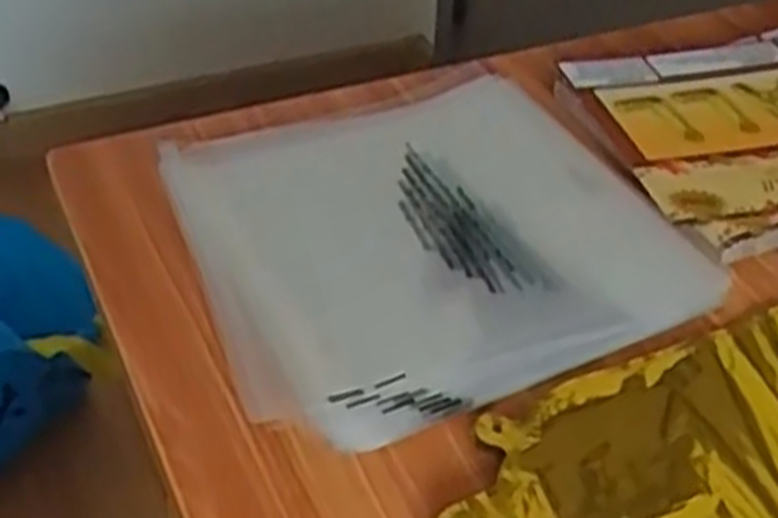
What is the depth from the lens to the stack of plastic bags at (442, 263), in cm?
55.4
